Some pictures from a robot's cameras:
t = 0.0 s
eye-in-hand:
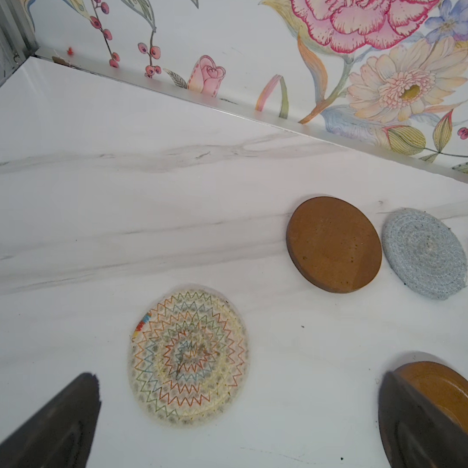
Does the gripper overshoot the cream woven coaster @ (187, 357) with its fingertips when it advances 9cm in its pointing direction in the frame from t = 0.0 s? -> no
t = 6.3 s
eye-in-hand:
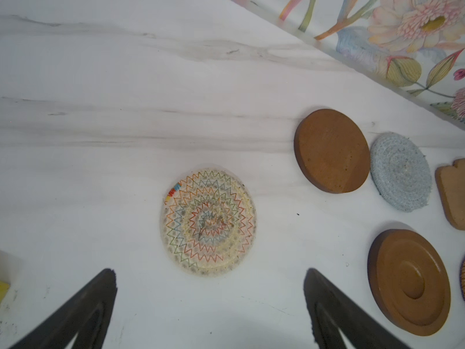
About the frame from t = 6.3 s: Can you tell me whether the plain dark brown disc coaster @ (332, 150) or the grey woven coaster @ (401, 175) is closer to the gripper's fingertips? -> plain dark brown disc coaster
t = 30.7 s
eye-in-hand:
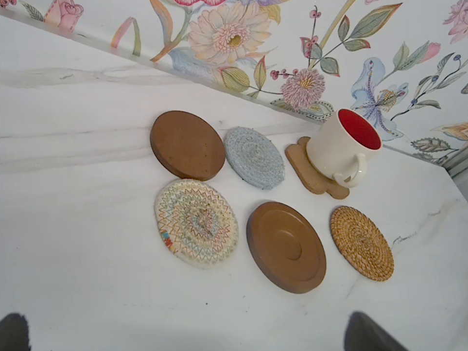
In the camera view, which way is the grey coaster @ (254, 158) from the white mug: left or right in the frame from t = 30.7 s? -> left
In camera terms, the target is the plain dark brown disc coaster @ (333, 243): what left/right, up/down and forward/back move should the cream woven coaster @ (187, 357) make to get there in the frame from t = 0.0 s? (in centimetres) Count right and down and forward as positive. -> +14.8, -8.8, +6.7
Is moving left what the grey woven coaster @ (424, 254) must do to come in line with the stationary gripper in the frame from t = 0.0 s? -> yes
